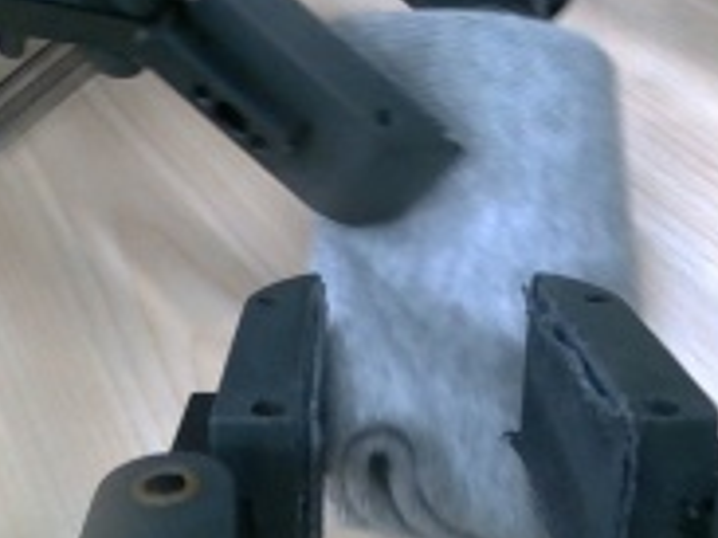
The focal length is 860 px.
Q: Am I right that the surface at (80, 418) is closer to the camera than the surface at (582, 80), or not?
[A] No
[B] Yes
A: A
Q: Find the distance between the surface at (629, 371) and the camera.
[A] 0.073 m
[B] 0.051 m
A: A
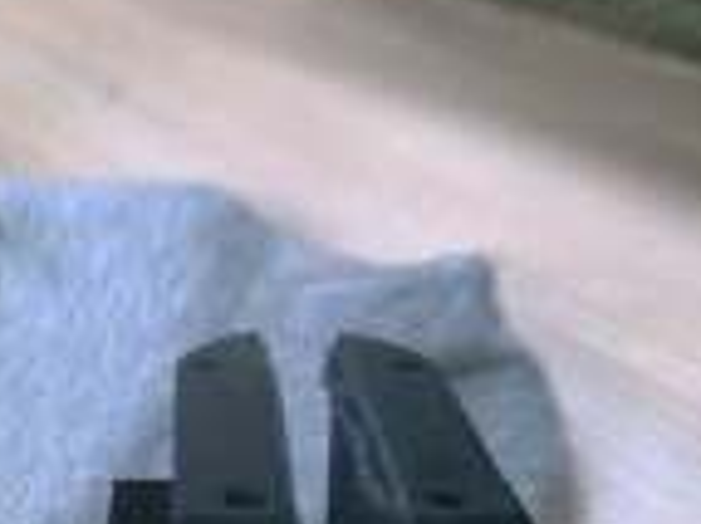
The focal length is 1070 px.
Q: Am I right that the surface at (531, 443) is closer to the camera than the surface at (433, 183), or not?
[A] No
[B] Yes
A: B
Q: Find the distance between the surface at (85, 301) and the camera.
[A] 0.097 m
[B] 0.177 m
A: B
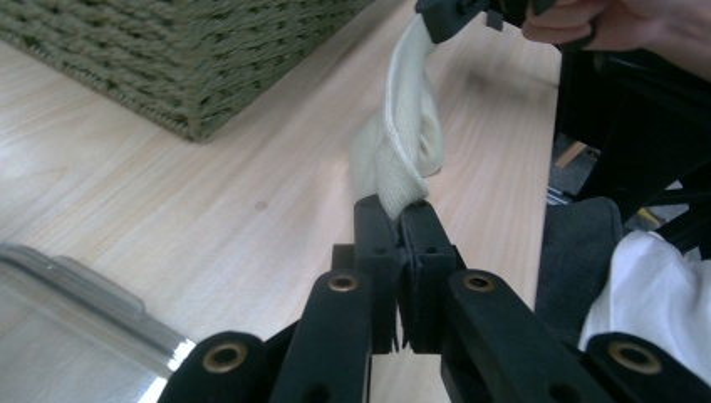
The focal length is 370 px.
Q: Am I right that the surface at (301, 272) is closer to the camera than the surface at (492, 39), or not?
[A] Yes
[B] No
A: A
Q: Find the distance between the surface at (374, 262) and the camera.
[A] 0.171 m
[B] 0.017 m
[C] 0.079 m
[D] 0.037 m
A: C
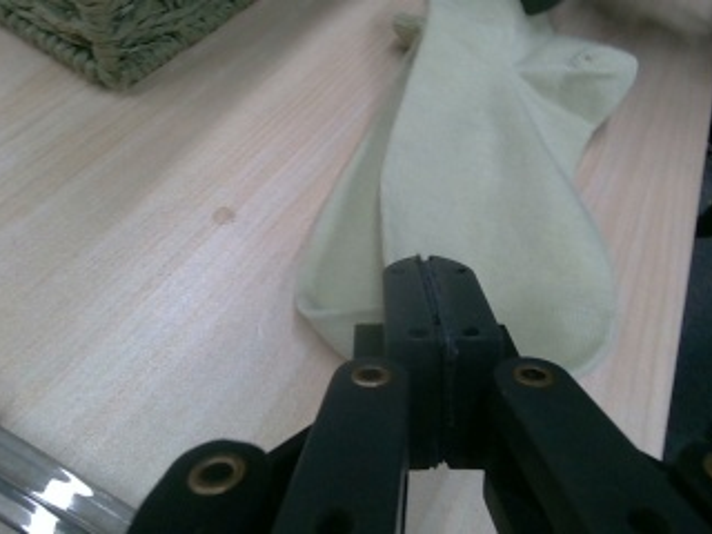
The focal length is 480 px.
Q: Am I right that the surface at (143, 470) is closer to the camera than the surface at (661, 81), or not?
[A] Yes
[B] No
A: A
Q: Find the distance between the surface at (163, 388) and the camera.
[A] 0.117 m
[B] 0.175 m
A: A
